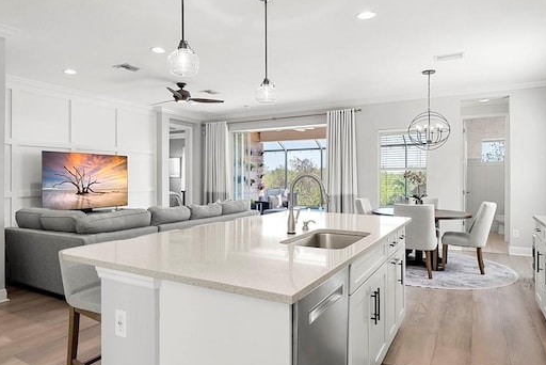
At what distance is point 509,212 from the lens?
6.15 meters

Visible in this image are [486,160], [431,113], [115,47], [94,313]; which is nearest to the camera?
[94,313]

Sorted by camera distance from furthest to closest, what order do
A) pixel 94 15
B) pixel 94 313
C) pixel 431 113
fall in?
pixel 431 113
pixel 94 15
pixel 94 313

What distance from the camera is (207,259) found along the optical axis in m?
1.62

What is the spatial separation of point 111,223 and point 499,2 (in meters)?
4.00

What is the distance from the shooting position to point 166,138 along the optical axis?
25.6 ft

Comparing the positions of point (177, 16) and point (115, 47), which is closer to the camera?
point (177, 16)

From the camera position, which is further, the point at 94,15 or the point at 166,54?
the point at 166,54

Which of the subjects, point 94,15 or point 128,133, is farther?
point 128,133

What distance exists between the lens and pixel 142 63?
484cm

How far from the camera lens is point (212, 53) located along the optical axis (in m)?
4.45

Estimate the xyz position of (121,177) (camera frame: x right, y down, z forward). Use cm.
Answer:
(-278, -9, 686)

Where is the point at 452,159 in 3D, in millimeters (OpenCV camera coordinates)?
(3003, -380, 6353)

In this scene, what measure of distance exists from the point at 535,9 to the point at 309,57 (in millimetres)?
2212

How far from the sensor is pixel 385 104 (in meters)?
6.84

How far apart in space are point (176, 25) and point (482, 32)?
3018mm

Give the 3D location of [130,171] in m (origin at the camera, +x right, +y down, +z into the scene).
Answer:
(-2.75, -0.21, 7.24)

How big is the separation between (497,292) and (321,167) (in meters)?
7.02

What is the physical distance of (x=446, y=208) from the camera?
6387mm

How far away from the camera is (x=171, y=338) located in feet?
4.84

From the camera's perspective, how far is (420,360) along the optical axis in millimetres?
2571

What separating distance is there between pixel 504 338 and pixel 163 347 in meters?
2.70

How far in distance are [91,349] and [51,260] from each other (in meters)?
1.48
